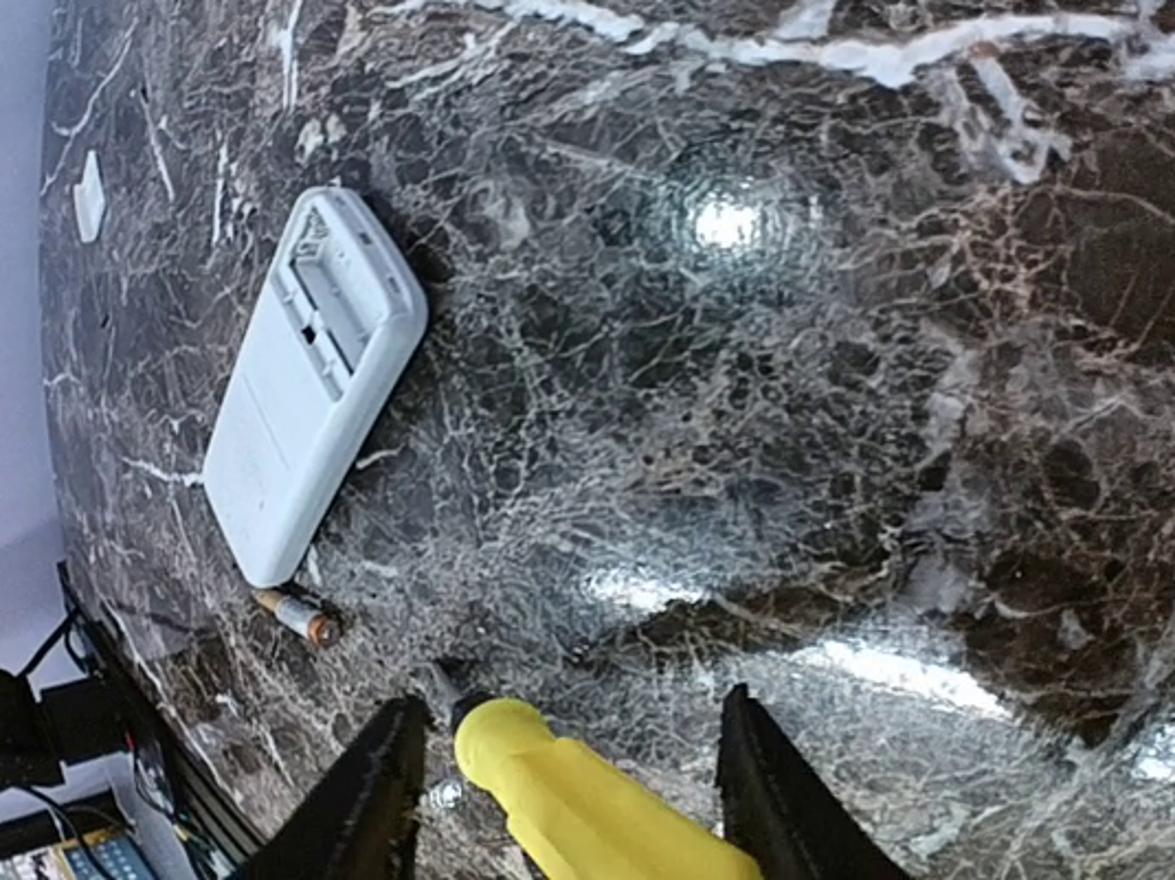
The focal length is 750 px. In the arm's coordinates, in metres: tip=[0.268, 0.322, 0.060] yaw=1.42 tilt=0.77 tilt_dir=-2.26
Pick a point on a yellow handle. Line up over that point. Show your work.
Yellow handle: at (580, 815)
Where the gripper would land: (744, 617)
Gap right in the picture ≈ 0.003 m
Gap up in the picture ≈ -0.012 m
Picture right, in the arm's axes = (cos(yaw), sin(yaw)) = (cos(1.42), sin(1.42)) = (0.150, 0.989)
Picture up, in the arm's axes = (-sin(yaw), cos(yaw)) = (-0.989, 0.150)
Move = gap right × picture right + gap up × picture up = 0.003 × (0.150, 0.989) + (-0.012) × (-0.989, 0.150) = (0.012, 0.001) m
Goal = tip + move = (0.268, 0.322) + (0.012, 0.001) = (0.280, 0.323) m
Distance to move = √(0.012² + 0.001²) = 0.012 m
Lined up before the move (within 0.02 m)? 0.012 < 0.02, so yes
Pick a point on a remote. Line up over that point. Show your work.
Remote: at (306, 387)
Where the gripper would land: (744, 617)
Gap right in the picture ≈ -0.118 m
Gap up in the picture ≈ 0.036 m
Picture right, in the arm's axes = (cos(yaw), sin(yaw)) = (cos(1.42), sin(1.42)) = (0.150, 0.989)
Picture up, in the arm's axes = (-sin(yaw), cos(yaw)) = (-0.989, 0.150)
Move = gap right × picture right + gap up × picture up = -0.118 × (0.150, 0.989) + 0.036 × (-0.989, 0.150) = (-0.053, -0.111) m
Goal = tip + move = (0.268, 0.322) + (-0.053, -0.111) = (0.215, 0.211) m
Distance to move = √((-0.053)² + (-0.111)²) = 0.123 m
Lined up before the move (within 0.02 m)? 0.123 ≥ 0.02, so no
